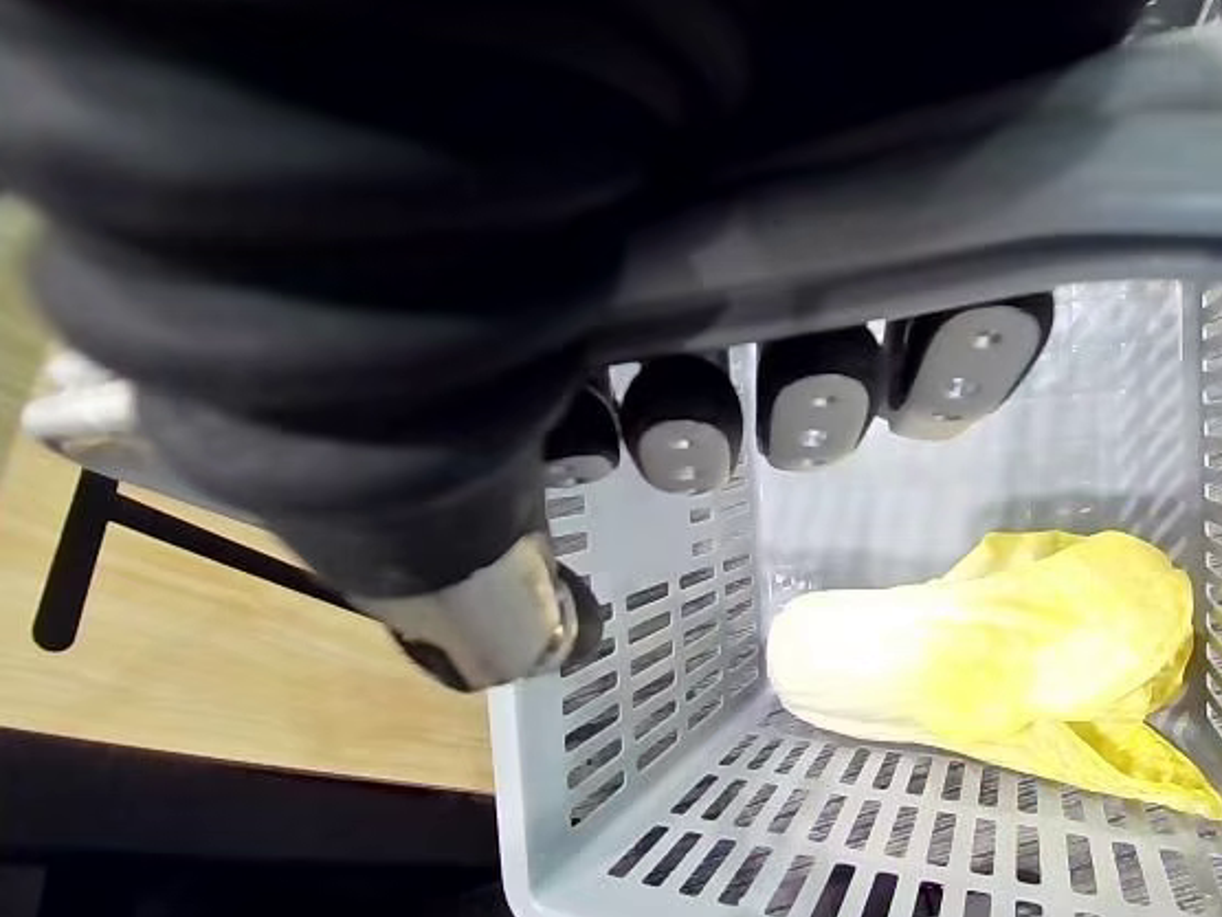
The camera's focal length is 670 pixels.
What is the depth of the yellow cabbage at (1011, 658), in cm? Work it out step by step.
Real span ≈ 10.6 cm
Opposite edges: (988, 762), (1041, 533)
Apparent span = sqrt((1041 - 988)^2 + (762 - 533)^2) = 235 px
Depth = focal length * real span / apparent span = 670 * 10.6 / 235 = 30.2 cm
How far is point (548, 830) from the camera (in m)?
0.25
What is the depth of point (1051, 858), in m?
0.24
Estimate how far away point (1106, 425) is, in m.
0.31
